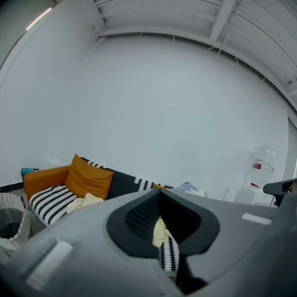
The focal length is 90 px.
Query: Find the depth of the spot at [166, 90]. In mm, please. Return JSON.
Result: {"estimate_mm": 920}
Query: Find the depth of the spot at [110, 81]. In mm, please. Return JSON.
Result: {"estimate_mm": 1012}
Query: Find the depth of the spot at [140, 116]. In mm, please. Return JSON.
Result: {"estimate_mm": 965}
